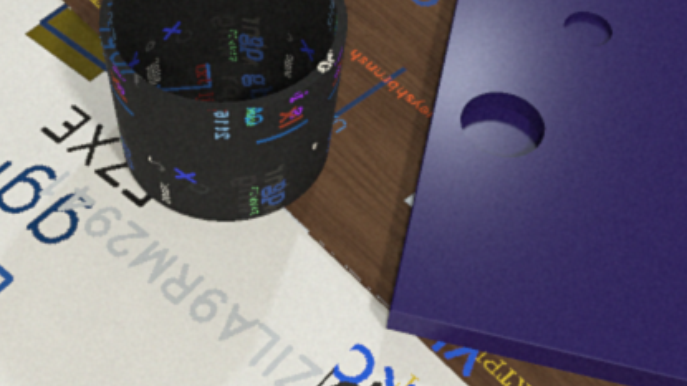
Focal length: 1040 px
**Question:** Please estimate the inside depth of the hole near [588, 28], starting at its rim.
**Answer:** 0.3 centimeters

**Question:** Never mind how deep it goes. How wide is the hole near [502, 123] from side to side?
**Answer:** 3.2 centimeters

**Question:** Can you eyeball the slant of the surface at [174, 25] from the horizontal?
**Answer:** 88°

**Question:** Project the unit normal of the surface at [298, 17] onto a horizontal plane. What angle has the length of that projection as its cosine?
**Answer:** 2°

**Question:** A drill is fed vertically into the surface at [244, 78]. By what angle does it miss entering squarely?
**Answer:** 0°

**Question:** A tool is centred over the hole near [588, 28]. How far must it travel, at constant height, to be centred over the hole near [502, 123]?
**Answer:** 6.5 centimeters

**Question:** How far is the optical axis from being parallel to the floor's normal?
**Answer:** 36°

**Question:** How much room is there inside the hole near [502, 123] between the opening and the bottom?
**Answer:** 0.9 centimeters

